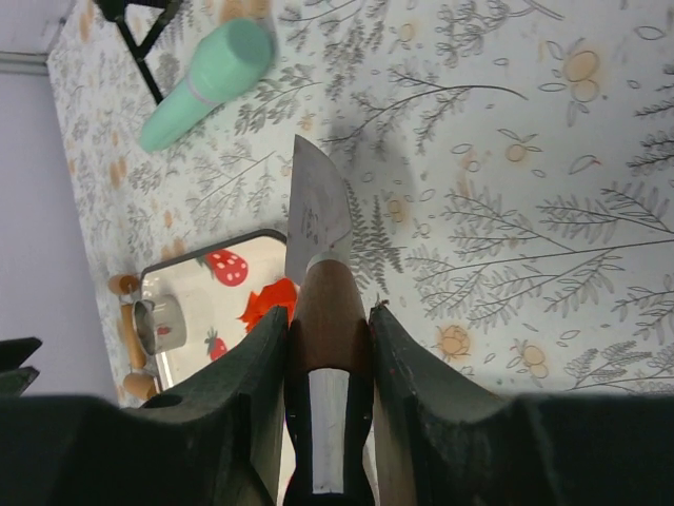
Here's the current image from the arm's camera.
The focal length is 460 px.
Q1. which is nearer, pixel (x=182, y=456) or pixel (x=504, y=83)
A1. Pixel (x=182, y=456).

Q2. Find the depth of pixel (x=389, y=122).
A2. 0.260 m.

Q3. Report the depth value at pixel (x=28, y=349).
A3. 0.505 m.

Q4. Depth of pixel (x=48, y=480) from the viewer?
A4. 0.030 m.

